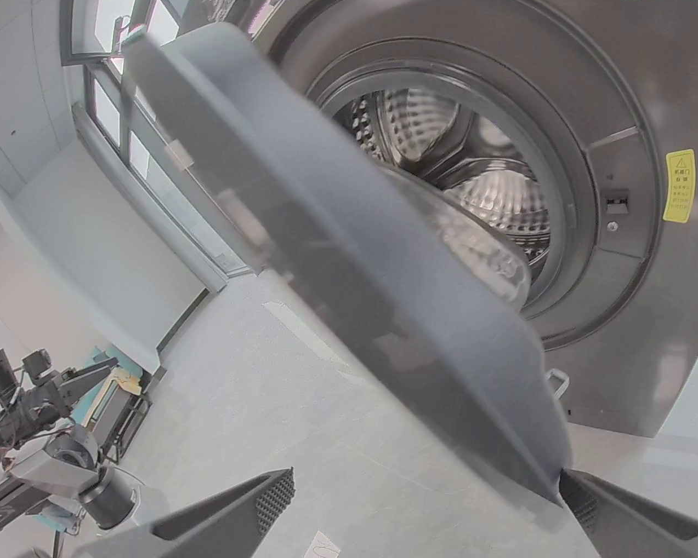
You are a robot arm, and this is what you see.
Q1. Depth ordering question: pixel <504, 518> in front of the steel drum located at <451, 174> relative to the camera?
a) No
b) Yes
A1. b

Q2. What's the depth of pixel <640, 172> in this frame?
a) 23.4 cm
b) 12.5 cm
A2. b

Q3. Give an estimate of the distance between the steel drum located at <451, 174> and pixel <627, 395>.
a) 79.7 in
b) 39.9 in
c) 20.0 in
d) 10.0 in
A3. c

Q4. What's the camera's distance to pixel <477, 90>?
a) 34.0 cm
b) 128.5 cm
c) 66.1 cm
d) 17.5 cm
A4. d

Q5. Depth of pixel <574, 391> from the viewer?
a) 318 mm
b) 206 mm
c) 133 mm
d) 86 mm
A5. a

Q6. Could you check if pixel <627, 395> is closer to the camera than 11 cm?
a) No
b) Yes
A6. a

